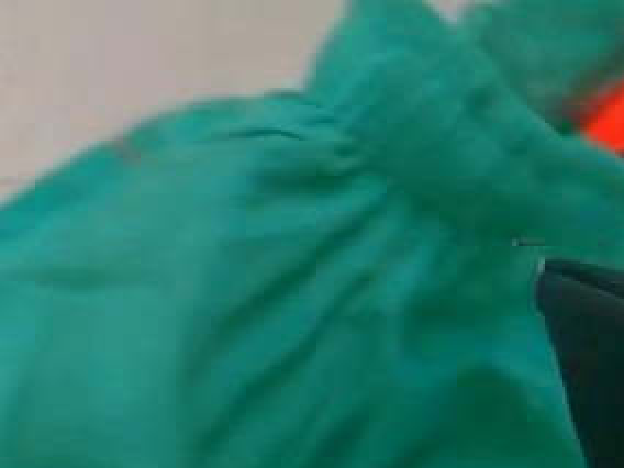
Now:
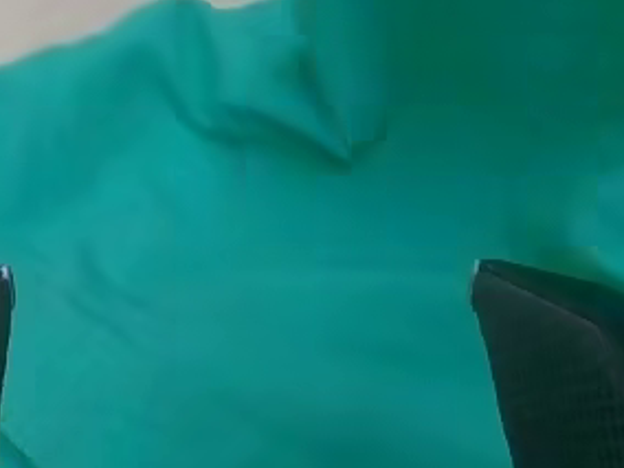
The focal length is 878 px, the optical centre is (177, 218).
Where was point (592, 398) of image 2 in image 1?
on the gripper
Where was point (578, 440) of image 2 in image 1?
on the gripper
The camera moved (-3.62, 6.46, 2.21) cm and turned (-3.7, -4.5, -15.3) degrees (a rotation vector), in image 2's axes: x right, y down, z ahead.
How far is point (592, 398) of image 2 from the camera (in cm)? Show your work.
Match in image 1: it moves with the camera, so can't triangulate
Depth ≈ 7.7 cm
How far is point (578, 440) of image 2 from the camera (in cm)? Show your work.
Match in image 1: it moves with the camera, so can't triangulate
Depth ≈ 7.9 cm
